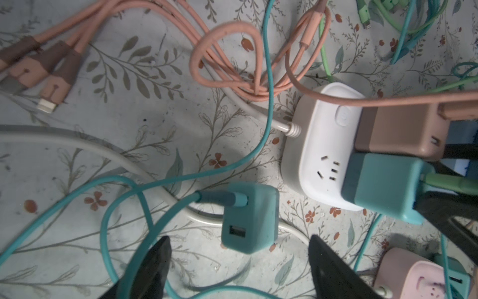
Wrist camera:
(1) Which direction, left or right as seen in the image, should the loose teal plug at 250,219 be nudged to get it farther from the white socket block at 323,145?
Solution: Left.
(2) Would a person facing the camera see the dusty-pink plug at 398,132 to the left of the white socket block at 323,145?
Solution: Yes.
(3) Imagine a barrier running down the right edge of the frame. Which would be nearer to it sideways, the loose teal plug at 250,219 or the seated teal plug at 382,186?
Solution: The seated teal plug.
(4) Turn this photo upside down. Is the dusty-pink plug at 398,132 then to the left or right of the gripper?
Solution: Left.
